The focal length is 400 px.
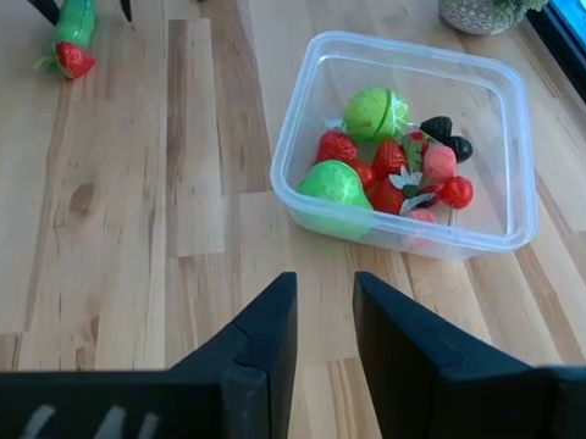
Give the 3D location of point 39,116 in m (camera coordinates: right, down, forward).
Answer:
(-0.216, -0.088, 0.335)

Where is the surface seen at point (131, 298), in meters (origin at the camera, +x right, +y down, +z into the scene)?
(-0.110, 0.053, 0.268)

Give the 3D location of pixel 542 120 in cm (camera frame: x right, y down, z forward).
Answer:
(23.8, -9.5, 37.8)

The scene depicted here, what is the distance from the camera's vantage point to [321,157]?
323 mm

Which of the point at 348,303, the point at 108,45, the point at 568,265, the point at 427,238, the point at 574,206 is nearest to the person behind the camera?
the point at 427,238

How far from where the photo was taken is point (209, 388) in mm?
35

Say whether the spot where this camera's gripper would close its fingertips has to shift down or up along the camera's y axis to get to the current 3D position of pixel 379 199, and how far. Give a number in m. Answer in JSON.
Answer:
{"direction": "up", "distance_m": 0.034}

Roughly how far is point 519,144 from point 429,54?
0.10 meters

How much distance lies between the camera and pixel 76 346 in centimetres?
25.1

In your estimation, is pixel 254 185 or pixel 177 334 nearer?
pixel 177 334

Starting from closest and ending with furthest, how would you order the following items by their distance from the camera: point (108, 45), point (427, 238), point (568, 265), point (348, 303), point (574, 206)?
point (427, 238) → point (348, 303) → point (568, 265) → point (574, 206) → point (108, 45)

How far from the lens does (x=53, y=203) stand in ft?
0.98

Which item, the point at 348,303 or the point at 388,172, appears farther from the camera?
the point at 388,172

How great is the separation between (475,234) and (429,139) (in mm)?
107

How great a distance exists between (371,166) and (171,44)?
0.766ft

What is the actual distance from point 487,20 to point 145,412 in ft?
1.67

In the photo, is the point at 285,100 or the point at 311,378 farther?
the point at 285,100

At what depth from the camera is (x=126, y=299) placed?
268 millimetres

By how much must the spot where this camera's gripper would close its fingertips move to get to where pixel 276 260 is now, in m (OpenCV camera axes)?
(-0.022, 0.011, 0.181)

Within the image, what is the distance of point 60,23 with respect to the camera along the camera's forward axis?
0.36 metres

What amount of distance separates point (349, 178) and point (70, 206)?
0.21 meters

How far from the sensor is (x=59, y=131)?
1.080 feet

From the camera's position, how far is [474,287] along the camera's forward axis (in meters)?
0.29

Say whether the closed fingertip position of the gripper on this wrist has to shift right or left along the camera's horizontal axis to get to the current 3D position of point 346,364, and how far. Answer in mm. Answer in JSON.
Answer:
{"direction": "right", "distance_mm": 25}

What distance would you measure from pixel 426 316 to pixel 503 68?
1.052ft

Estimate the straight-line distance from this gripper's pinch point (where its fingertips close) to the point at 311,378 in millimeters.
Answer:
166

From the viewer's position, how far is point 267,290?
0.302 ft
